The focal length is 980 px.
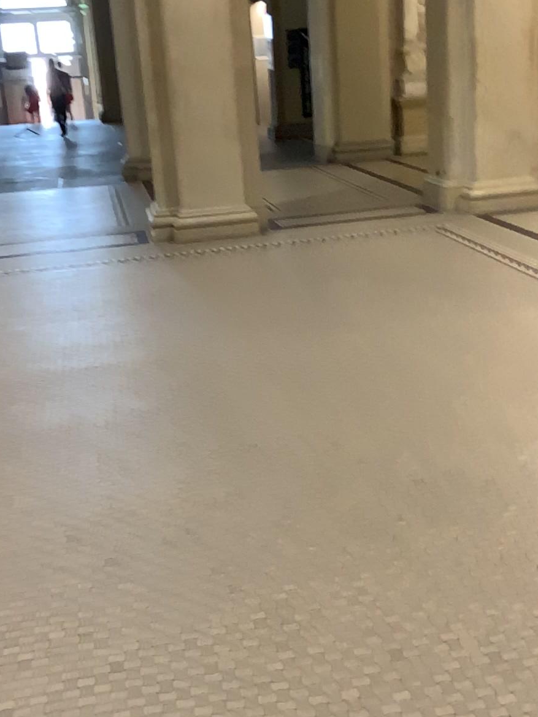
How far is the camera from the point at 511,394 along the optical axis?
4.33 meters

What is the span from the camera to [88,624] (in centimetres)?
279

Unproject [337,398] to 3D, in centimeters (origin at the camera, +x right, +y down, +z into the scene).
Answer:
(31, 18, 442)

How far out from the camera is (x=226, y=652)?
262cm

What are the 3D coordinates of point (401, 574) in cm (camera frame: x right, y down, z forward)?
(40, 64, 295)

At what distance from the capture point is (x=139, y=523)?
3.37 meters

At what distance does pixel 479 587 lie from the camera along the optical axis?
2.85 metres

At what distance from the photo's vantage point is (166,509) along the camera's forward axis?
3.47 m

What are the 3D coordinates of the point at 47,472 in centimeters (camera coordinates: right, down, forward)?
(-86, 44, 382)

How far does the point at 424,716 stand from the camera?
2.33 metres

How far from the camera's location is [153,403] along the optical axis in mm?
4488

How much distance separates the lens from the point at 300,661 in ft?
8.42
